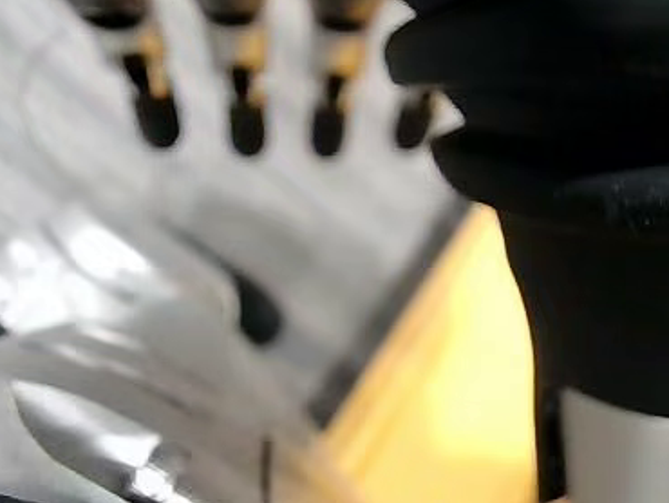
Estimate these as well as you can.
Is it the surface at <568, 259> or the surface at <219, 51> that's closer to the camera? the surface at <568, 259>
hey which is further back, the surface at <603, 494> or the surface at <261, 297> the surface at <261, 297>
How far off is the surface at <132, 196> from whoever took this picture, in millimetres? 513mm
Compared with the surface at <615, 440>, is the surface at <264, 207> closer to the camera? no
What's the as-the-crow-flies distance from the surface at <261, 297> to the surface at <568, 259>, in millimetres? 503mm
